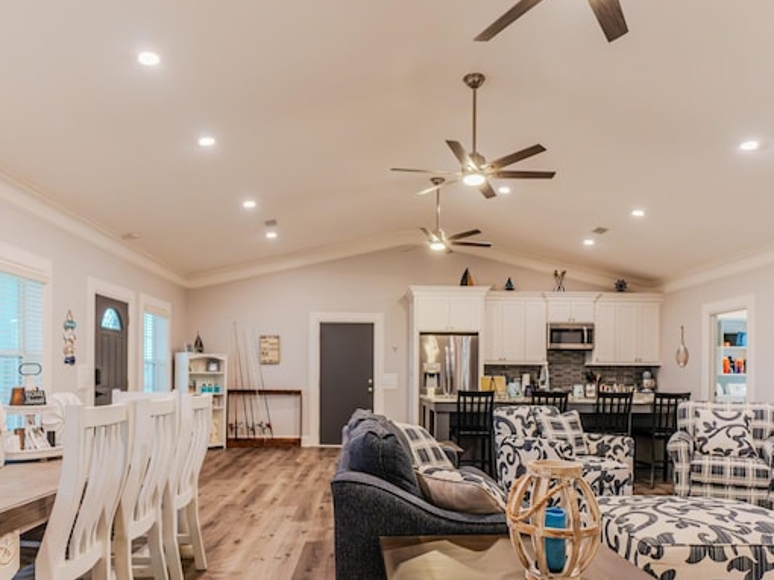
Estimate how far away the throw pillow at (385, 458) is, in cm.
198.6
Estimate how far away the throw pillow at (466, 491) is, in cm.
194.9
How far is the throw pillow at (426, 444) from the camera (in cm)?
339.1
